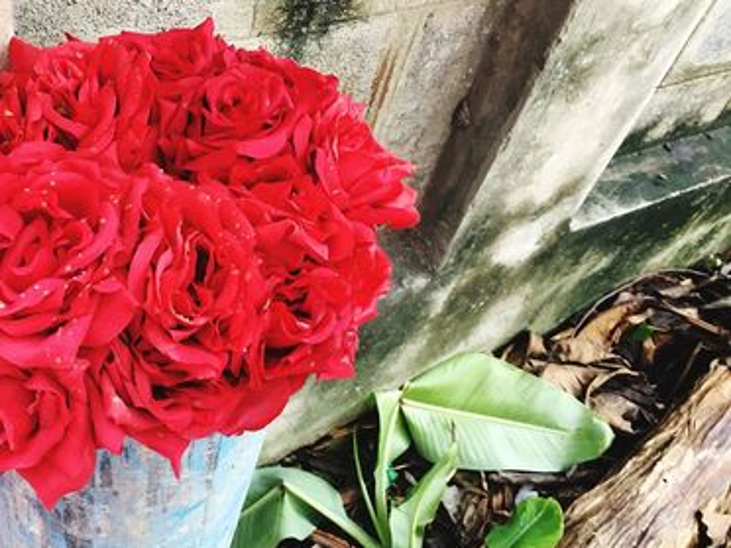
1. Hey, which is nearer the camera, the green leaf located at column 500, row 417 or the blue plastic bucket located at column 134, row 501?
The blue plastic bucket
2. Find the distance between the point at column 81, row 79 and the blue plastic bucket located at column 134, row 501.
298 millimetres
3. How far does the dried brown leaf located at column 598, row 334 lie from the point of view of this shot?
1628 millimetres
